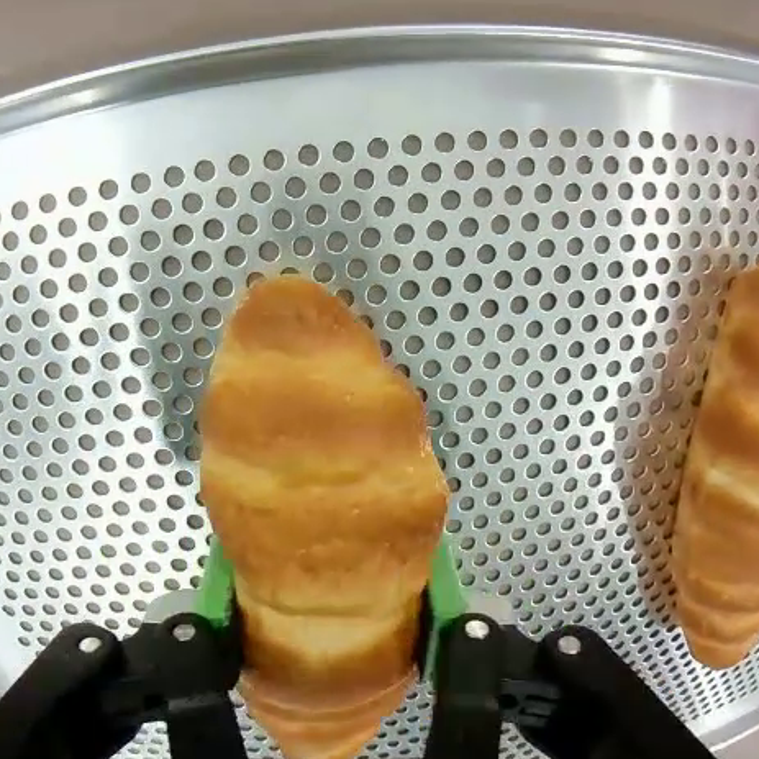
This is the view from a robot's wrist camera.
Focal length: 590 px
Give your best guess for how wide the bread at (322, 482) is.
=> 4.4 cm
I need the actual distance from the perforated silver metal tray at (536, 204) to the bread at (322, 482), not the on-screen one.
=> 8.8 cm
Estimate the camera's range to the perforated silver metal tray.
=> 13.7 cm
